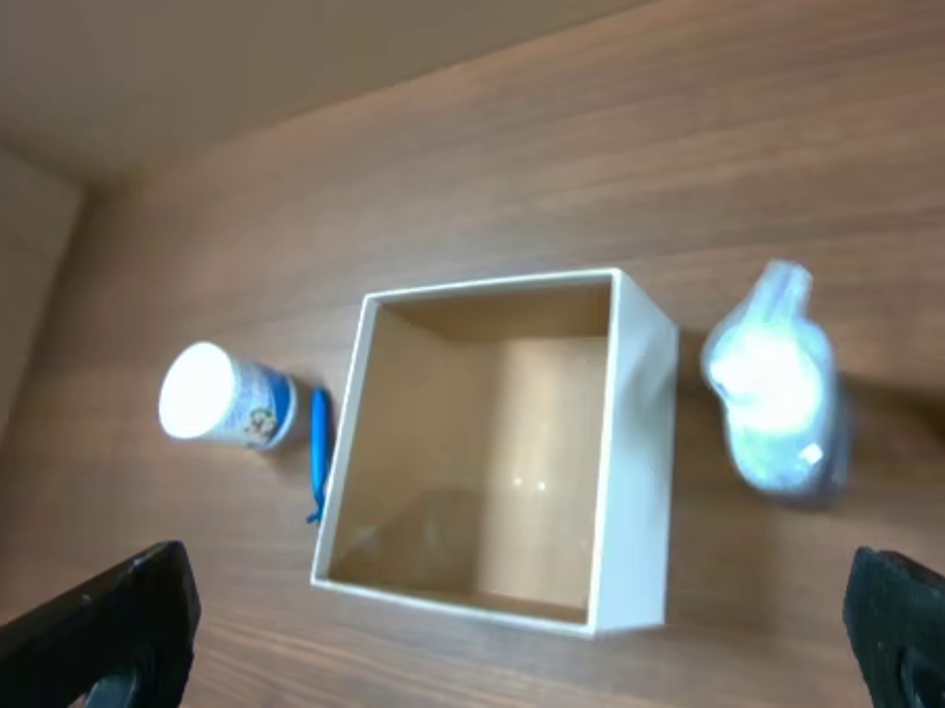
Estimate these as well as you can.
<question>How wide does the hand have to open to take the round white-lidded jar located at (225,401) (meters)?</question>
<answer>0.069 meters</answer>
